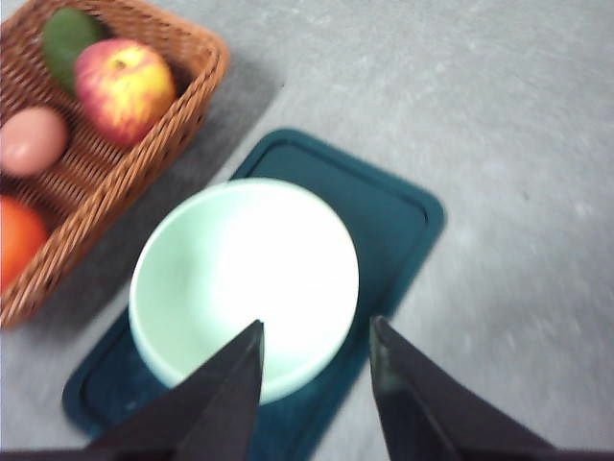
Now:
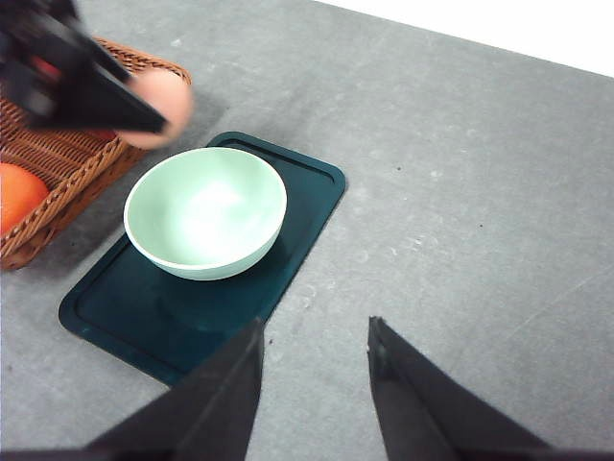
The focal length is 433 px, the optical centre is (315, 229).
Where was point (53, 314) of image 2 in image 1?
[57, 397]
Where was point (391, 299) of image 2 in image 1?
hidden
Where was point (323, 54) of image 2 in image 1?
out of view
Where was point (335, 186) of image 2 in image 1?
[428, 225]
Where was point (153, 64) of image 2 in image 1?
[178, 32]
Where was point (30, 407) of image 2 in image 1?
out of view
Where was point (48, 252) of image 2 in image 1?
[53, 302]
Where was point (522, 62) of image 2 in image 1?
out of view
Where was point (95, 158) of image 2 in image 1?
[97, 194]
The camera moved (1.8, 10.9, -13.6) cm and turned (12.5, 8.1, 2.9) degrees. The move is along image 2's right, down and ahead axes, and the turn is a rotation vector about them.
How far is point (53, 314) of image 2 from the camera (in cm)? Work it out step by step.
Match in image 1: (57, 397)
Lens distortion: small
With the camera's turn undone = (57, 397) rotated by (-12.5, -8.1, -2.9) degrees = (-64, 565)
Shift in y = 565 - 314 = 251 px
Pixels from centre = 565 - 229 = 336 px
Depth = (focal length * move down - pixels from centre * move ahead) / shift = (433 * 10.9 - 336 * (-13.6)) / 251 = (4719.7 - (-4569.6)) / 251 = 9289.3 / 251 = 37.0 cm
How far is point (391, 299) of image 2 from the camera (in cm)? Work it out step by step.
Match in image 1: hidden, so can't triangulate
Depth ~ 38.7 cm
